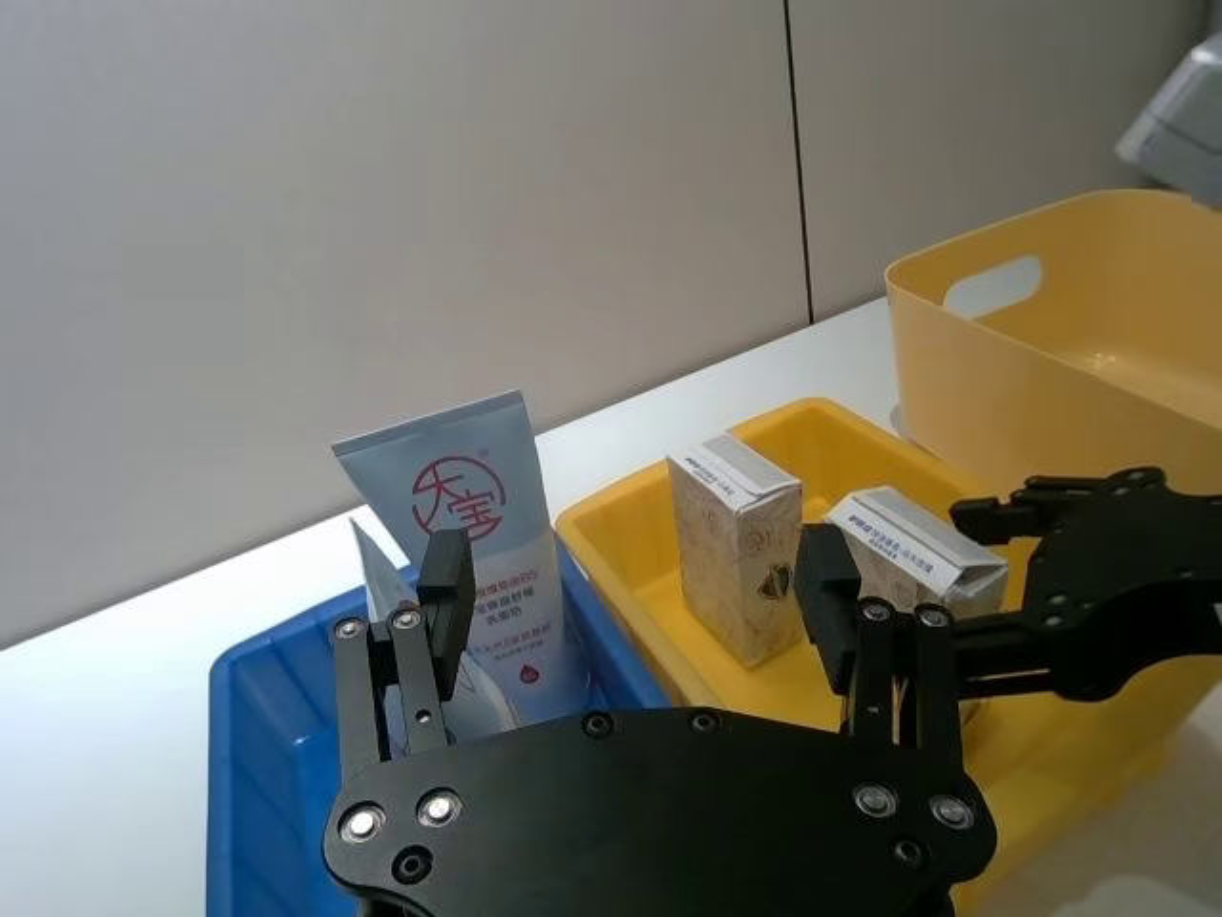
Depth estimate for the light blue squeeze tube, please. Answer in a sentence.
The light blue squeeze tube is at a depth of 30.2 centimetres.
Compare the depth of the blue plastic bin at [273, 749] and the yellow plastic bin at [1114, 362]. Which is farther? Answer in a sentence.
Of the blue plastic bin at [273, 749] and the yellow plastic bin at [1114, 362], the one with the larger depth is the yellow plastic bin.
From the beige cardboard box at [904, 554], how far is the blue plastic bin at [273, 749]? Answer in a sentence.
The vector from the beige cardboard box at [904, 554] to the blue plastic bin at [273, 749] has a length of 31.5 centimetres.
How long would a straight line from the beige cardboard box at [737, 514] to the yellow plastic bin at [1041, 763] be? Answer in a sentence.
The real-world distance between the beige cardboard box at [737, 514] and the yellow plastic bin at [1041, 763] is approximately 14.0 centimetres.
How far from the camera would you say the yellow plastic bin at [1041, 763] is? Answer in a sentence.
The yellow plastic bin at [1041, 763] appears at a camera distance of 24.3 centimetres.
